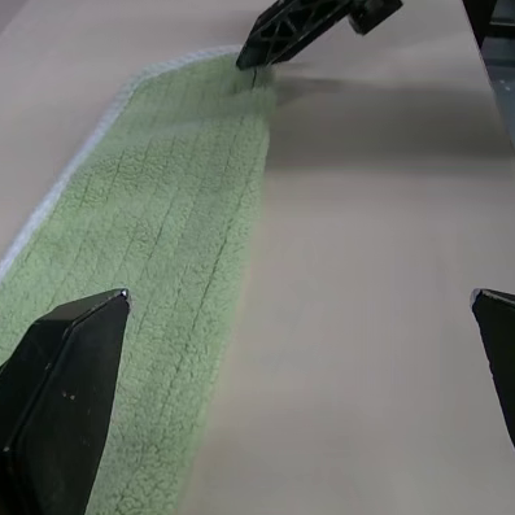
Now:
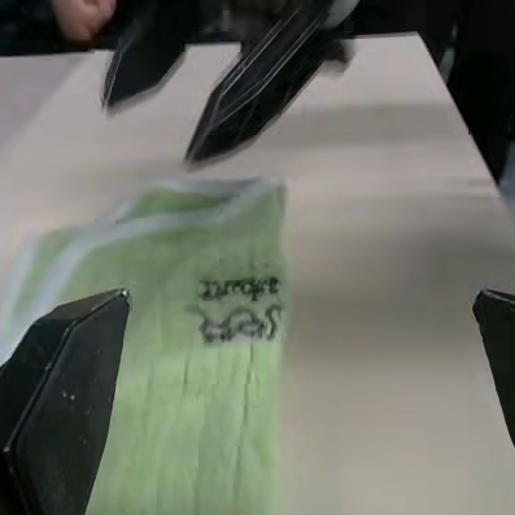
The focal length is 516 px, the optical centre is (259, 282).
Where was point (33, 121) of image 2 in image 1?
out of view
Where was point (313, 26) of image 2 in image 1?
out of view
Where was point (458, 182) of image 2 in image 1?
[444, 52]
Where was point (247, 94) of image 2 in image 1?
moved
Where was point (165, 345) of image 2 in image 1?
[159, 189]
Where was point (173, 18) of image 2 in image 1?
out of view
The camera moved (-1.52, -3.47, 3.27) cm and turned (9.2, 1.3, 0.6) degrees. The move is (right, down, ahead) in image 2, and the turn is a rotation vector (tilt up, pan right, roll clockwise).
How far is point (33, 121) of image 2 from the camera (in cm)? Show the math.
Same point in image 1: out of view, so can't triangulate
Depth by eye ≈ 46.8 cm
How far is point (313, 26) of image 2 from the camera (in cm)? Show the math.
Same point in image 1: out of view, so can't triangulate
Depth by eye ≈ 18.8 cm
